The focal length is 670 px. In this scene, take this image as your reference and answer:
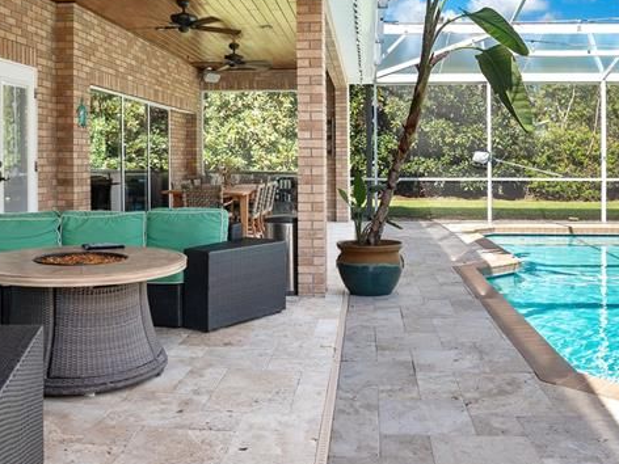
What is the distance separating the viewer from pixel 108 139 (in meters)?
8.85

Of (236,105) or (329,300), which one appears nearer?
(329,300)

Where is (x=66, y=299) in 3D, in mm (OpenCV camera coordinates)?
(-1316, 357, 3703)

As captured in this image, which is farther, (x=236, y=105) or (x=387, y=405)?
(x=236, y=105)

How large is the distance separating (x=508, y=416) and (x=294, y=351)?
1512 mm

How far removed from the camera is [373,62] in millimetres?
11062

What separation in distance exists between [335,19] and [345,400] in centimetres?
516

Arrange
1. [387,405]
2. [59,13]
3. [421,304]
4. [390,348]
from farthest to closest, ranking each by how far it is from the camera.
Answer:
[59,13] > [421,304] > [390,348] > [387,405]

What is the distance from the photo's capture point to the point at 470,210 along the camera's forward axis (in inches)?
544

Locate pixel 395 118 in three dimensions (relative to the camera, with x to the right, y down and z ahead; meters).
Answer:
(1.81, -2.40, 13.97)

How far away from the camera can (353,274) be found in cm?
618

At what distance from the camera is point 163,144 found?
37.1 feet

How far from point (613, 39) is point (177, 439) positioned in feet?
37.4

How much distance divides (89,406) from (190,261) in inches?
60.7

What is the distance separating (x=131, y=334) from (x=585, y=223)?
1063 cm

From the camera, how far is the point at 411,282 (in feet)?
23.0

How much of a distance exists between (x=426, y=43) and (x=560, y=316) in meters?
2.95

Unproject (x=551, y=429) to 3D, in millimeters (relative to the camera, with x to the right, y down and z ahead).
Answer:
(1122, 905, 3199)

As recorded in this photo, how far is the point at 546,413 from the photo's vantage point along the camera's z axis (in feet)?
11.1

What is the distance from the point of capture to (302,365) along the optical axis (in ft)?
13.6

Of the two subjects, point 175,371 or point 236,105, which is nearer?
point 175,371

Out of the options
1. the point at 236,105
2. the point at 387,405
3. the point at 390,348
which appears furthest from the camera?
the point at 236,105

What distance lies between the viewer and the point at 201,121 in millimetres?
12934
